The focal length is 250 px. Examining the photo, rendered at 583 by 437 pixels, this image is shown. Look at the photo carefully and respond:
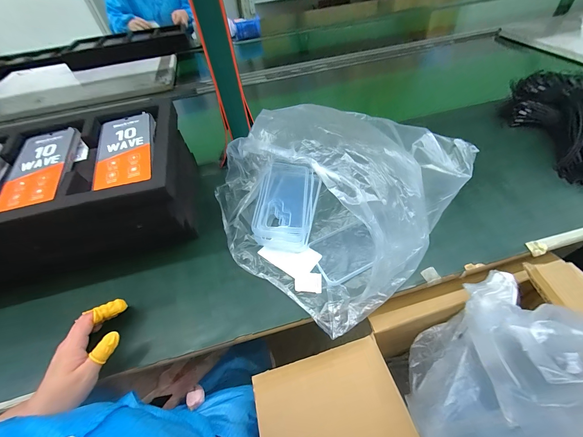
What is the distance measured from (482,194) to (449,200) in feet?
0.311

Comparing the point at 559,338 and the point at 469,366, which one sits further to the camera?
the point at 469,366

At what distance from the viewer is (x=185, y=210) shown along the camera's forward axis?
40.9 centimetres

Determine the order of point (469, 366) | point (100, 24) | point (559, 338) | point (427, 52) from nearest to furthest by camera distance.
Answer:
point (559, 338) → point (469, 366) → point (427, 52) → point (100, 24)

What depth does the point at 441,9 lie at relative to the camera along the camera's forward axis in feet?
4.468

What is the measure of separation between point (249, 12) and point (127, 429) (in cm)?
228.3

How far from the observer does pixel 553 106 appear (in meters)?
0.528

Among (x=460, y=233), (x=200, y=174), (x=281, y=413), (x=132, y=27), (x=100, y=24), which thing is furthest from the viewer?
(x=100, y=24)

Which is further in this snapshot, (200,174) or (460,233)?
(200,174)

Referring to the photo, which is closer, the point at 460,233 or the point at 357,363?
the point at 357,363

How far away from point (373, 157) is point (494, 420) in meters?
0.293

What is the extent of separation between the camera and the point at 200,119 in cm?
92.4

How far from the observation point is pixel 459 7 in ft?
4.496

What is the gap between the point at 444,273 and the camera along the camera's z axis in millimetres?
377

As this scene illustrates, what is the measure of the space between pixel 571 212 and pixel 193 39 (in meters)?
1.492

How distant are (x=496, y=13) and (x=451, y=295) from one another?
5.802ft

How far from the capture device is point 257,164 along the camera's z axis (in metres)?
0.459

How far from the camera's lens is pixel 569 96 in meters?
0.510

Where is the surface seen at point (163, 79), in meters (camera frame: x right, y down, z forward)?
(-0.438, -0.479, 0.867)

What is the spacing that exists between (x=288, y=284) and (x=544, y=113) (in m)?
0.653

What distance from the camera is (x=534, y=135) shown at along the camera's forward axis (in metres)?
0.542

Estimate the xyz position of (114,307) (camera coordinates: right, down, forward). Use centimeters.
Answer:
(-23.8, 12.0, 33.9)

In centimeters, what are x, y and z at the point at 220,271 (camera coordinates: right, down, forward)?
(-11.2, 8.4, 40.1)
